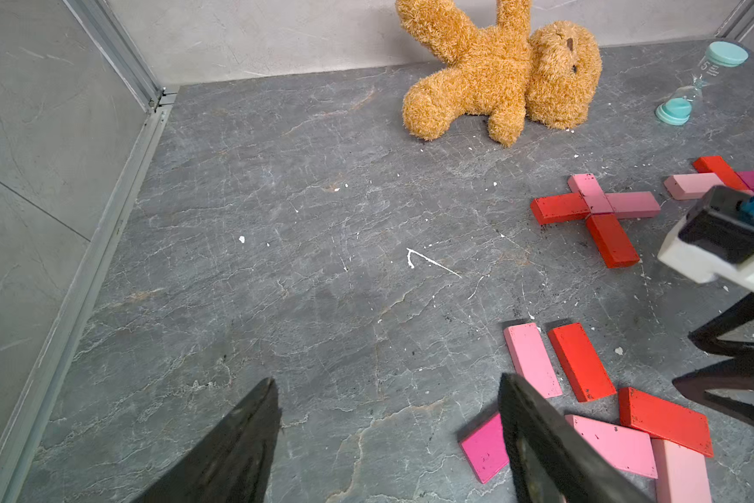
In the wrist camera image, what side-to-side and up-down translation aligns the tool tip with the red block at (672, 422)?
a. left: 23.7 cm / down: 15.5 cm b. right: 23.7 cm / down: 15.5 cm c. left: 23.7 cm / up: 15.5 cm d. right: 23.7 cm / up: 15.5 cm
b
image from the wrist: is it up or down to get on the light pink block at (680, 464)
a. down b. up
a
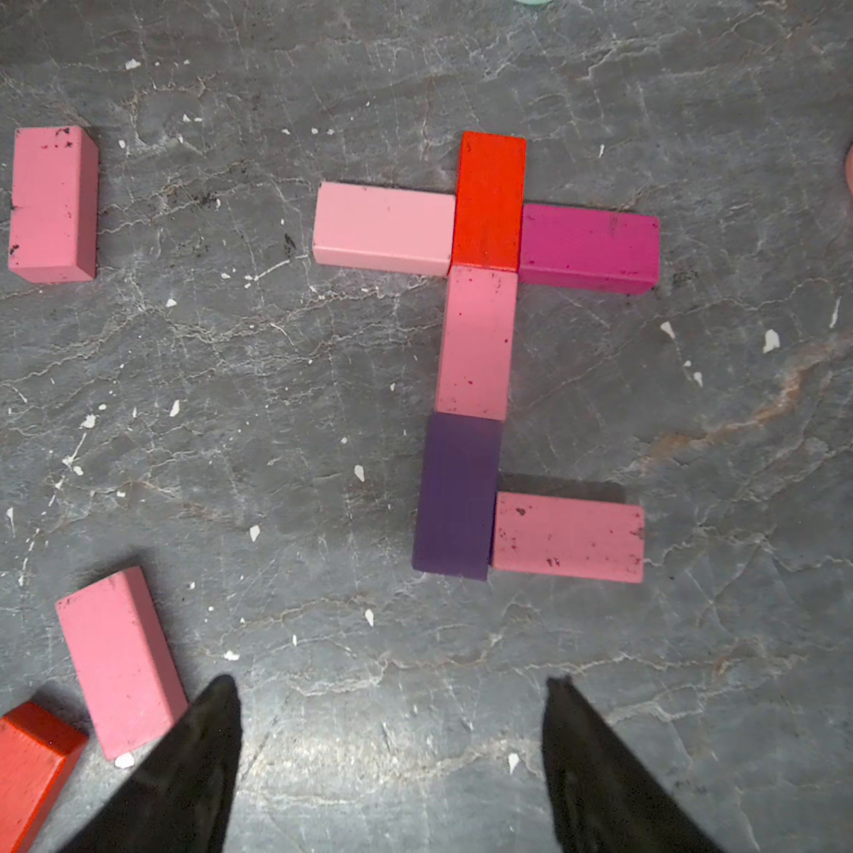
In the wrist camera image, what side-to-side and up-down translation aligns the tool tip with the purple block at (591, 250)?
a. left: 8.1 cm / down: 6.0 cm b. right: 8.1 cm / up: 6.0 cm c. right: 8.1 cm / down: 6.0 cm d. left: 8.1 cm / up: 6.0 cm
b
